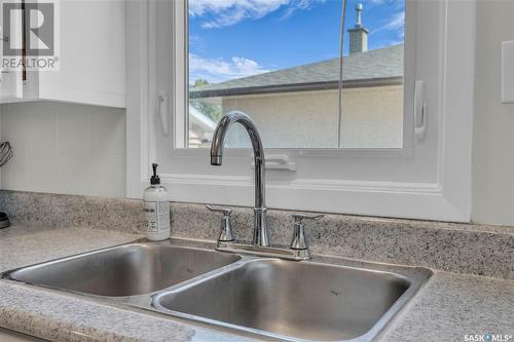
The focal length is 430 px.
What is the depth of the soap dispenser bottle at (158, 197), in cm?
127.3
